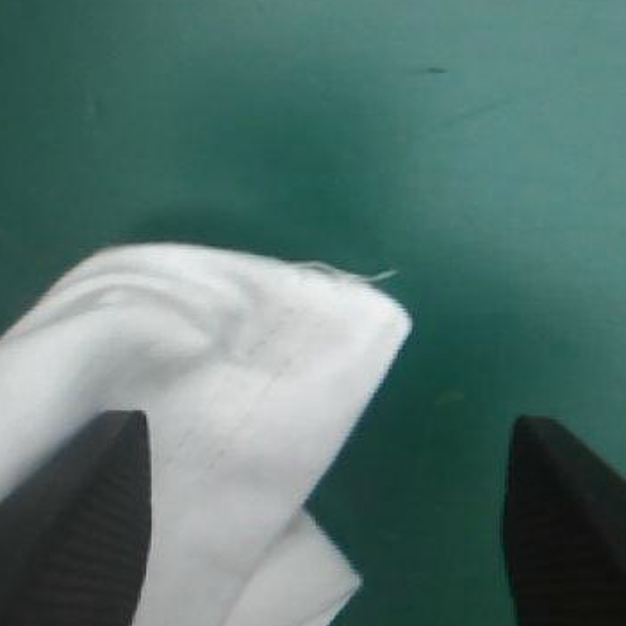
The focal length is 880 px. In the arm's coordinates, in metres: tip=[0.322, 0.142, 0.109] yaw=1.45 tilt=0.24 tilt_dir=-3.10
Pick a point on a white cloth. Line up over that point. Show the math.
White cloth: at (232, 589)
Spot straight below the gripper: (330, 442)
Offset right in the image ≈ -0.014 m
Offset up in the image ≈ -0.023 m
Image right, in the arm's axes = (cos(yaw), sin(yaw)) = (cos(1.45), sin(1.45)) = (0.121, 0.993)
Image up, in the arm's axes = (-sin(yaw), cos(yaw)) = (-0.993, 0.121)
Move = offset right × image right + offset up × image up = -0.014 × (0.121, 0.993) + (-0.023) × (-0.993, 0.121) = (0.021, -0.017) m
New position = tip + move = (0.322, 0.142) + (0.021, -0.017) = (0.343, 0.125) m
Distance to move = √(0.021² + (-0.017)²) = 0.027 m
Lined up already (within 0.02 m)? 0.027 ≥ 0.02, so no
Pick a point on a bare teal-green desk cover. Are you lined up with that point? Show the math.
Bare teal-green desk cover: at (573, 91)
Spot straight below the gripper: (330, 442)
Offset right in the image ≈ 0.037 m
Offset up in the image ≈ 0.055 m
Image right, in the arm's axes = (cos(yaw), sin(yaw)) = (cos(1.45), sin(1.45)) = (0.121, 0.993)
Image up, in the arm's axes = (-sin(yaw), cos(yaw)) = (-0.993, 0.121)
Move = offset right × image right + offset up × image up = 0.037 × (0.121, 0.993) + 0.055 × (-0.993, 0.121) = (-0.050, 0.043) m
New position = tip + move = (0.322, 0.142) + (-0.050, 0.043) = (0.272, 0.185) m
Distance to move = √((-0.050)² + 0.043²) = 0.066 m
Lined up (within 0.02 m)? 0.066 ≥ 0.02, so no
